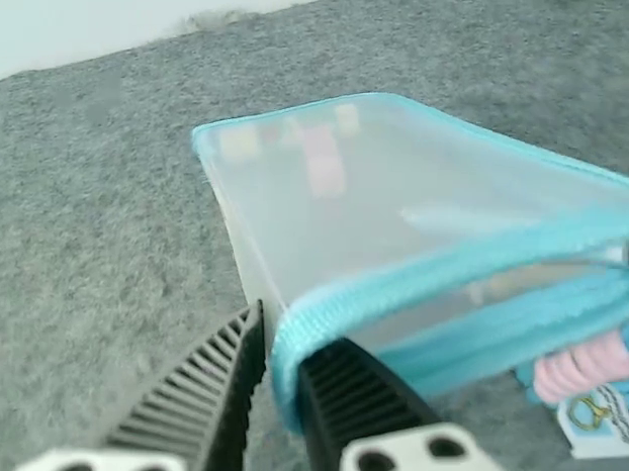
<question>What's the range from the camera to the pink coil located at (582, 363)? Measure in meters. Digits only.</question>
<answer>0.144</answer>
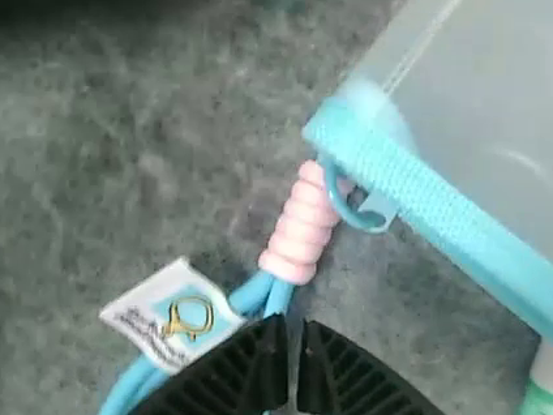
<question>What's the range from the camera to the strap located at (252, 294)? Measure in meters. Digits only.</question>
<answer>0.162</answer>
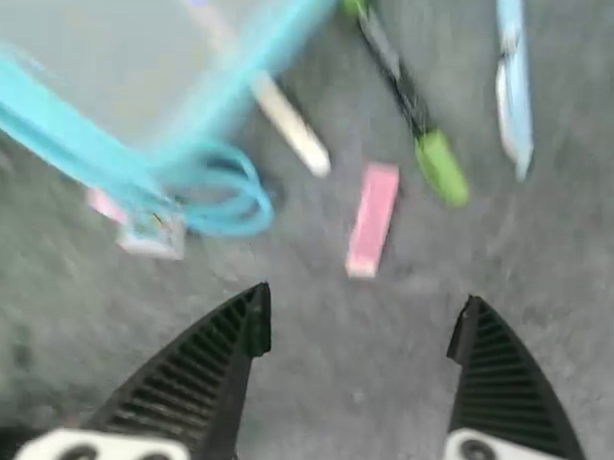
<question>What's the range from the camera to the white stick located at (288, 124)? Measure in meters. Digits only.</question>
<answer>0.226</answer>
